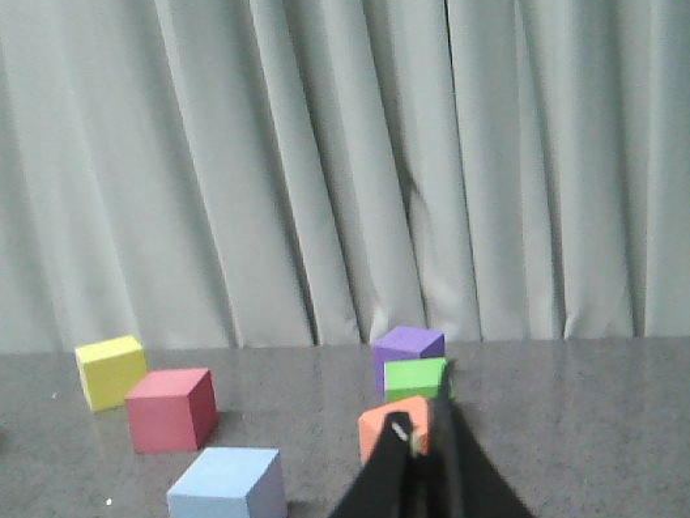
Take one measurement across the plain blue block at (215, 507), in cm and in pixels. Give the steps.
True span ~ 8.5 cm
Endpoints: (169, 507), (285, 507)
Apparent span = 285 - 169 = 116 px
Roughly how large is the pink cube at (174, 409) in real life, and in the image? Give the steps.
True span ~ 8.2 cm
Endpoints: (128, 412), (216, 408)
Apparent span = sqrt((216 - 128)**2 + (412 - 408)**2) = 88 px
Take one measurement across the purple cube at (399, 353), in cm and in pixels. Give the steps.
True span ~ 8.0 cm
Endpoints: (375, 367), (438, 331)
Apparent span = sqrt((438 - 375)**2 + (367 - 331)**2) = 73 px
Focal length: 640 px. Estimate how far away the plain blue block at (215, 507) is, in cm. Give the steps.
Distance = focal length * true span / apparent span = 640 * 8.5 / 116 = 46.9 cm
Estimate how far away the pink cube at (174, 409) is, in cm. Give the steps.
Distance = focal length * true span / apparent span = 640 * 8.2 / 88 = 59.6 cm
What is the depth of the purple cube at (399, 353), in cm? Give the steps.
Distance = focal length * true span / apparent span = 640 * 8.0 / 73 = 70.1 cm
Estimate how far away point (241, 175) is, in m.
0.793
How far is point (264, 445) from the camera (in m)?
0.616
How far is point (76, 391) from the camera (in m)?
0.768
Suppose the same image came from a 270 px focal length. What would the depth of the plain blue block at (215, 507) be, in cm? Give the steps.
Distance = focal length * true span / apparent span = 270 * 8.5 / 116 = 19.8 cm
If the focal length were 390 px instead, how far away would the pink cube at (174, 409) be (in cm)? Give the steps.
Distance = focal length * true span / apparent span = 390 * 8.2 / 88 = 36.3 cm
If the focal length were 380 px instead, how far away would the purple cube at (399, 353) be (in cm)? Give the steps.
Distance = focal length * true span / apparent span = 380 * 8.0 / 73 = 41.6 cm
